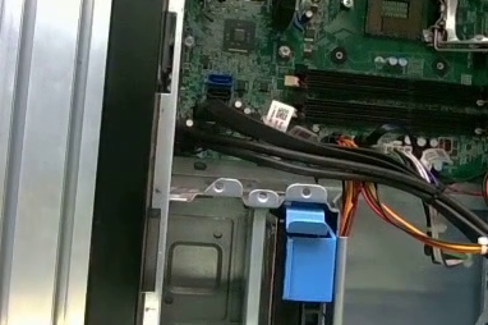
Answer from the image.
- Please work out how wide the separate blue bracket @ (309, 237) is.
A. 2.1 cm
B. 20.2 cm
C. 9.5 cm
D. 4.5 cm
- A. 2.1 cm
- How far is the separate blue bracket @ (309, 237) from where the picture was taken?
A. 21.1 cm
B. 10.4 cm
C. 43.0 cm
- A. 21.1 cm
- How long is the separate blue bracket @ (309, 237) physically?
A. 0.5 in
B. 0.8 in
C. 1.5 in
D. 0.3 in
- C. 1.5 in
